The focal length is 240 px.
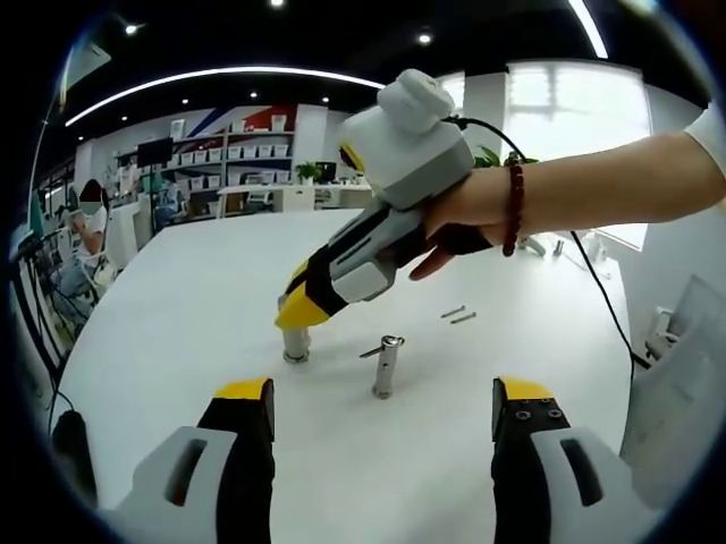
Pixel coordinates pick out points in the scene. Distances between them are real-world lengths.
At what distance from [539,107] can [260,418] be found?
10.164 feet

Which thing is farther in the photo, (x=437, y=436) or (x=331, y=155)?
(x=331, y=155)

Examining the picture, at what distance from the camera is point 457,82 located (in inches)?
100.00

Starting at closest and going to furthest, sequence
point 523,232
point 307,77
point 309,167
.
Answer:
point 523,232
point 309,167
point 307,77

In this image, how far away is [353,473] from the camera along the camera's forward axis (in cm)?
12.6

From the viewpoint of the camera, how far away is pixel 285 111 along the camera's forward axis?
428.9cm

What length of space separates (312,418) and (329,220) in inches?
30.77

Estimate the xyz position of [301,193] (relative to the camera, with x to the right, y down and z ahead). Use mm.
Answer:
(-979, -1066, 2851)

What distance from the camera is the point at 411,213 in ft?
0.453

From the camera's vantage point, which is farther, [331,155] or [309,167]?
[331,155]

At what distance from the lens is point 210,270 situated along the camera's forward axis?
388mm

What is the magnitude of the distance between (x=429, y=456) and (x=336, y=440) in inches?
2.85

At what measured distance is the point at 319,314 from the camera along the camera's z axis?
6.59 inches

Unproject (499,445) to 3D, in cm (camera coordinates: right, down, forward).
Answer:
(4.6, 6.4, 6.4)

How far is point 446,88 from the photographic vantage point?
9.030 ft

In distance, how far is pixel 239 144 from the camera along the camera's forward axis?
3.951 m

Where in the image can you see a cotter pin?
[370,353]

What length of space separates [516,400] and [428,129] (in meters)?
0.141
